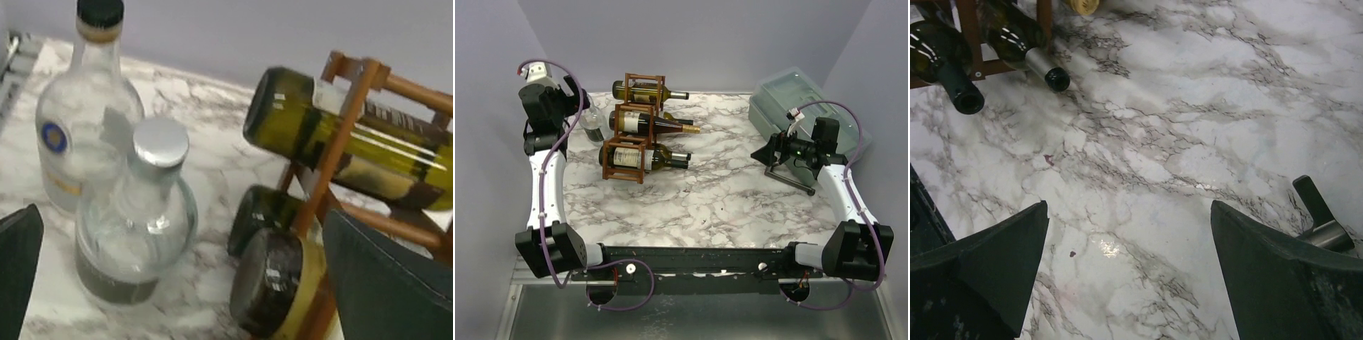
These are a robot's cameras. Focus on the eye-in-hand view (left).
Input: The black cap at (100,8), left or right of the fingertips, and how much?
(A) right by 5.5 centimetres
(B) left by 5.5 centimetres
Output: B
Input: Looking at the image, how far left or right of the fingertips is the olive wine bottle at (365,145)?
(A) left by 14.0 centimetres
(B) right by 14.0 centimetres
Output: B
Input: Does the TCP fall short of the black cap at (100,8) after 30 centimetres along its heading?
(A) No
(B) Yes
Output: A
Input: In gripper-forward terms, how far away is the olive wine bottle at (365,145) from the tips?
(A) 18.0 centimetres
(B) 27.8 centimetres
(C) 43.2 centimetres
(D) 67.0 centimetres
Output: A
